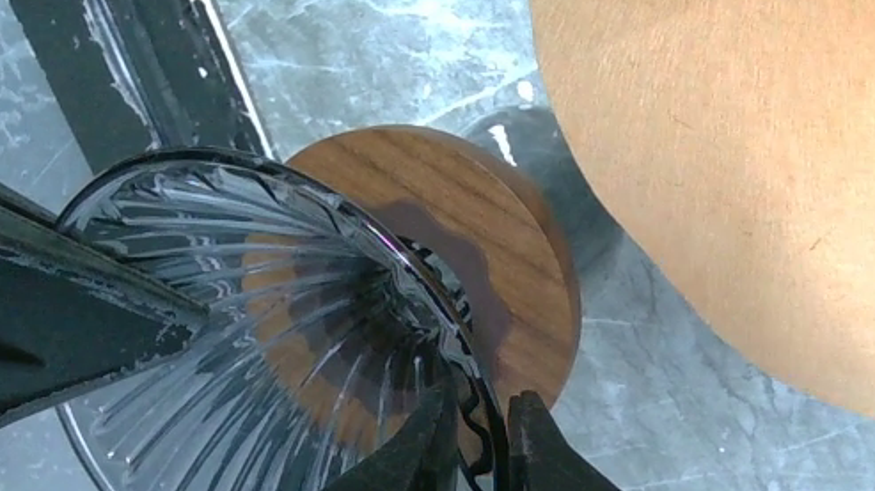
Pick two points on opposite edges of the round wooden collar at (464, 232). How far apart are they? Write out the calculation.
Real size ≈ 7.6 cm
Edge pixels: (370, 128), (574, 354)
Apparent size = √((574 − 370)² + (354 − 128)²) = 304 px
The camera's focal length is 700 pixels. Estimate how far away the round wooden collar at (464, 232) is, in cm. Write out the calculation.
Distance from the camera = focal length × real size / apparent size = 700 × 7.6 / 304 = 17.5 cm
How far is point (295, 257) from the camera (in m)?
0.179
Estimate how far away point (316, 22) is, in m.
0.319
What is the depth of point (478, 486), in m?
0.131
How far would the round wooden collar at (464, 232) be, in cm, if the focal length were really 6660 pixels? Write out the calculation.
Distance from the camera = focal length × real size / apparent size = 6660 × 7.6 / 304 = 166.5 cm
